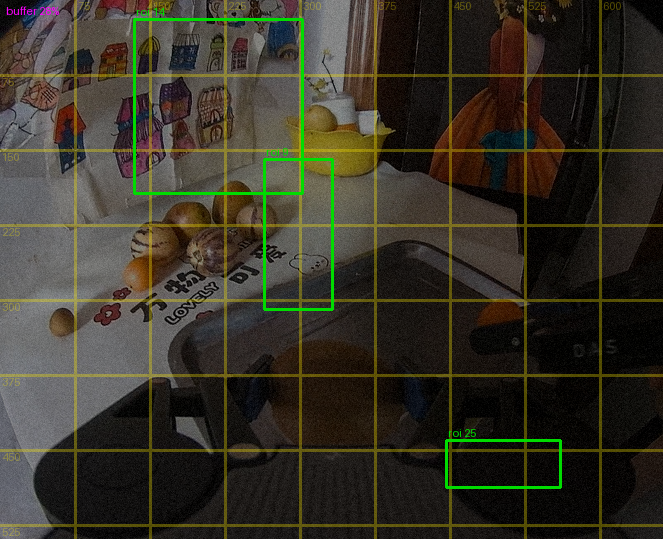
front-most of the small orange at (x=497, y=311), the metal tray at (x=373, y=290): the small orange
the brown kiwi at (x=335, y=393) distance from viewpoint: 4.6 inches
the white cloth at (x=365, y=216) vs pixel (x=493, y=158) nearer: the white cloth at (x=365, y=216)
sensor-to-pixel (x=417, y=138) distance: 31.9 inches
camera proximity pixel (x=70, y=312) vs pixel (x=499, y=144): pixel (x=70, y=312)
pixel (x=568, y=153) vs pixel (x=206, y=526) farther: pixel (x=568, y=153)
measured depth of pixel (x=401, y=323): 10.6 inches
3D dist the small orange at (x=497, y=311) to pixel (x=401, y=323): 4.1 inches
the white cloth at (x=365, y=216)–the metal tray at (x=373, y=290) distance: 6.8 inches
